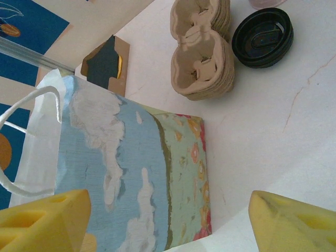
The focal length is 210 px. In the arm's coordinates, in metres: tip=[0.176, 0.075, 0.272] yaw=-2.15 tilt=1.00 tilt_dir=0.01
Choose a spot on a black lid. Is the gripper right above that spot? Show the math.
Black lid: at (262, 36)
Where the gripper would land: (293, 193)
Offset right in the image ≈ -0.001 m
Offset up in the image ≈ 0.246 m
Image right, in the arm's axes = (cos(yaw), sin(yaw)) = (cos(-2.15), sin(-2.15)) = (-0.547, -0.837)
Image up, in the arm's axes = (-sin(yaw), cos(yaw)) = (0.837, -0.547)
Move = offset right * image right + offset up * image up = -0.001 * (-0.547, -0.837) + 0.246 * (0.837, -0.547) = (0.206, -0.134) m
Goal = tip + move = (0.176, 0.075) + (0.206, -0.134) = (0.382, -0.059) m
Distance to move = sqrt(0.206^2 + (-0.134)^2) = 0.246 m
Lined up (within 0.02 m)? 0.246 >= 0.02, so no
